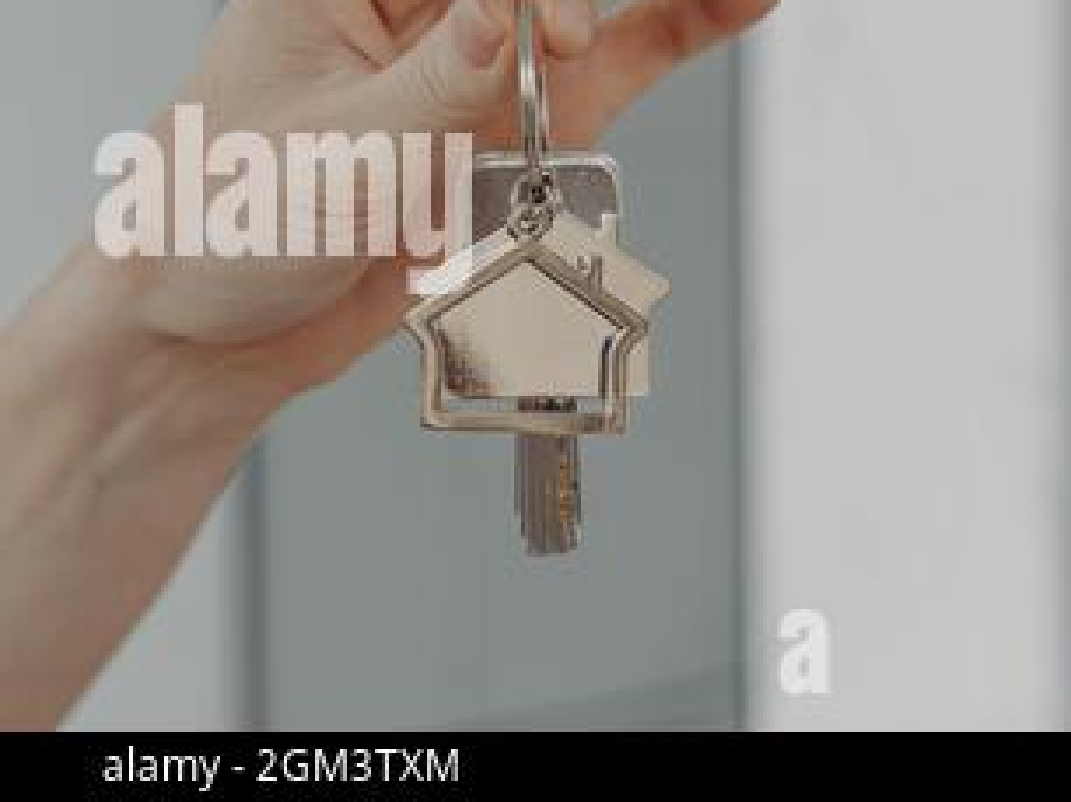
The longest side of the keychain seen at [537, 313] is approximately 98 millimetres.
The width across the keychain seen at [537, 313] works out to 44 millimetres.
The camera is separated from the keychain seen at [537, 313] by 631 millimetres.
